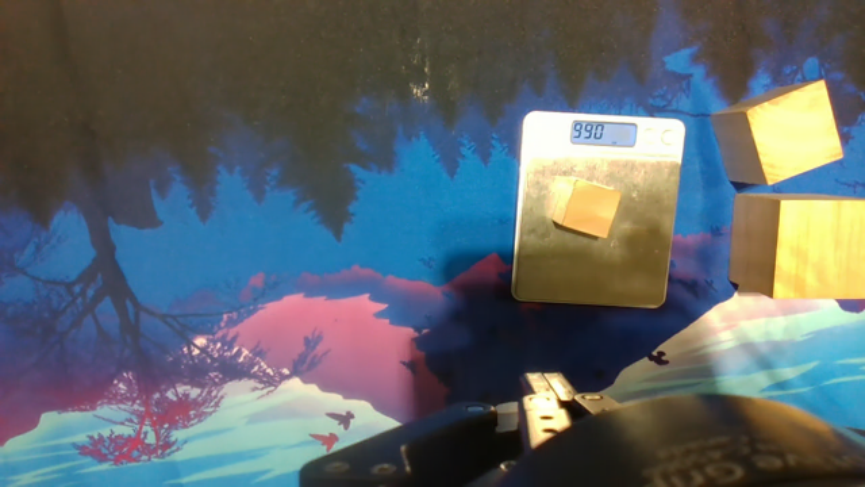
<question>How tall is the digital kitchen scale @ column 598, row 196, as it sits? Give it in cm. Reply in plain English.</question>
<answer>I'd say 4.7 centimeters.</answer>
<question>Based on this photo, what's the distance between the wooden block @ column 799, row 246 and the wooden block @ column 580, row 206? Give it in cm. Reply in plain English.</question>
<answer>Looks like 13.2 centimeters.</answer>
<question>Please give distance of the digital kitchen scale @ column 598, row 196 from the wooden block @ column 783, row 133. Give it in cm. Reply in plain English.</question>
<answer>That's roughly 11.4 centimeters.</answer>
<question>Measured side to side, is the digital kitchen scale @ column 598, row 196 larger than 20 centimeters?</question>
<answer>nope</answer>
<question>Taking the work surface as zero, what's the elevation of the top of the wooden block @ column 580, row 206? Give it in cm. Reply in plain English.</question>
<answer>Its top is 4.8 centimeters up.</answer>
